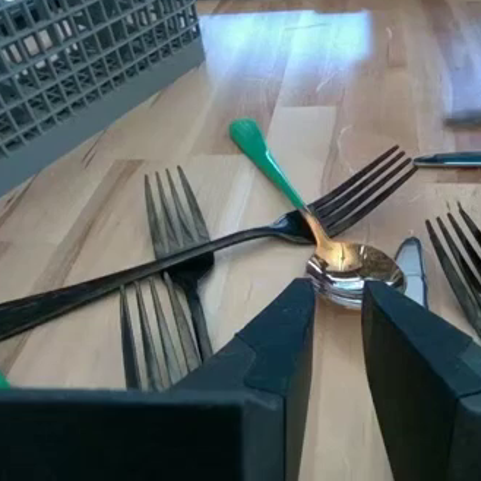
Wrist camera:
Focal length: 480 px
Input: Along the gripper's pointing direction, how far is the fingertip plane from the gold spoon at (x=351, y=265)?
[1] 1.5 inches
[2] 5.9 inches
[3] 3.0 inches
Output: 3
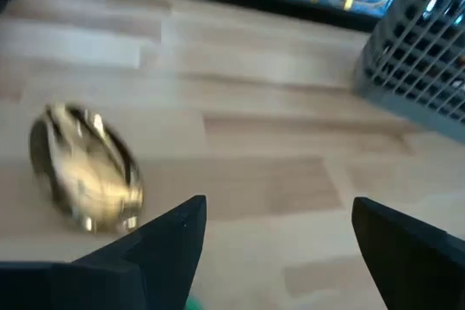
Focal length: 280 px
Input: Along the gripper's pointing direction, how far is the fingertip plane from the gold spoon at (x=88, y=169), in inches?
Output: 0.7 inches.
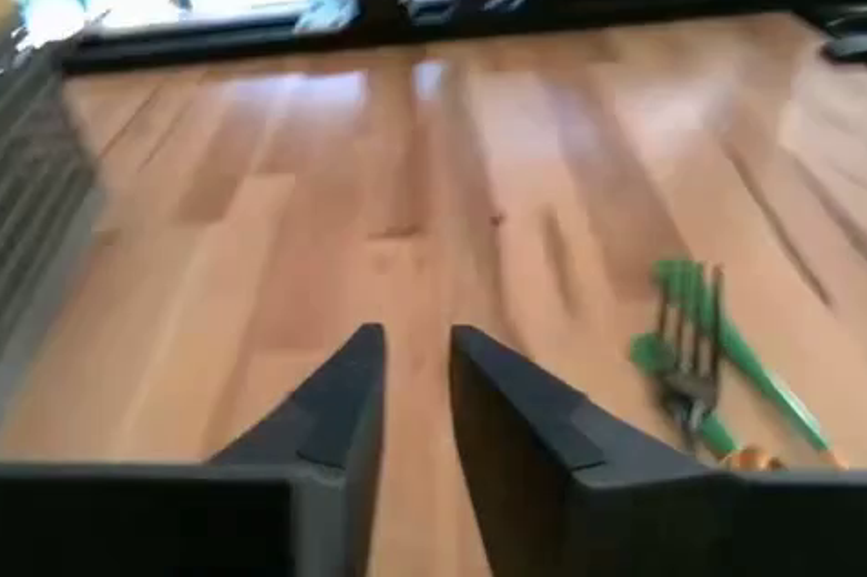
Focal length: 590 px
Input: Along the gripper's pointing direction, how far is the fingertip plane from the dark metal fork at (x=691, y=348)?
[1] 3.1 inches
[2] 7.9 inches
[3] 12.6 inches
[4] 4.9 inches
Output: 4
